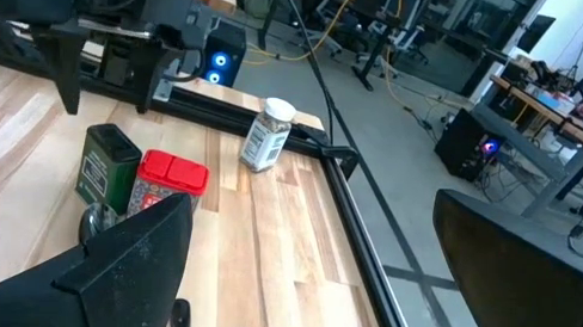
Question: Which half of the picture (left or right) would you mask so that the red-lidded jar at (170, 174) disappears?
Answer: left

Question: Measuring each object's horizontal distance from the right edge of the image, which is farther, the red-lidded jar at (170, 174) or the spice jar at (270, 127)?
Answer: the red-lidded jar

